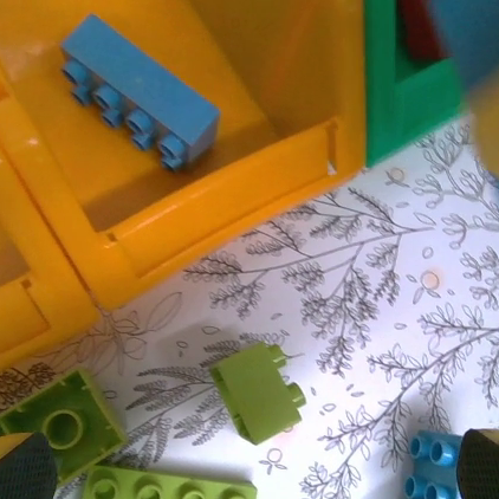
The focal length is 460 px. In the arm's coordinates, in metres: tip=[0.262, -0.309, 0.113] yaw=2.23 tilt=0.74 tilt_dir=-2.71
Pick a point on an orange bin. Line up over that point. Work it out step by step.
Orange bin: pixel (278, 64)
Spot straight below the gripper: (207, 431)
Error right in the picture ≈ 0.024 m
Error up in the picture ≈ 0.144 m
Picture right, in the arm's axes = (cos(yaw), sin(yaw)) = (cos(2.23), sin(2.23)) = (-0.612, 0.790)
Picture up, in the arm's axes = (-sin(yaw), cos(yaw)) = (-0.790, -0.612)
Move = error right × picture right + error up × picture up = 0.024 × (-0.612, 0.790) + 0.144 × (-0.790, -0.612) = (-0.128, -0.069) m
Target = tip + move = (0.262, -0.309) + (-0.128, -0.069) = (0.134, -0.378) m
Distance to move = √((-0.128)² + (-0.069)²) = 0.145 m
Lined up before the move (within 0.02 m)? 0.145 ≥ 0.02, so no
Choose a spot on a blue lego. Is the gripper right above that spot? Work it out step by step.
Blue lego: pixel (112, 76)
Spot straight below the gripper: (207, 431)
Error right in the picture ≈ -0.041 m
Error up in the picture ≈ 0.132 m
Picture right, in the arm's axes = (cos(yaw), sin(yaw)) = (cos(2.23), sin(2.23)) = (-0.612, 0.790)
Picture up, in the arm's axes = (-sin(yaw), cos(yaw)) = (-0.790, -0.612)
Move = error right × picture right + error up × picture up = -0.041 × (-0.612, 0.790) + 0.132 × (-0.790, -0.612) = (-0.079, -0.113) m
Target = tip + move = (0.262, -0.309) + (-0.079, -0.113) = (0.183, -0.422) m
Distance to move = √((-0.079)² + (-0.113)²) = 0.138 m
Lined up (within 0.02 m)? 0.138 ≥ 0.02, so no
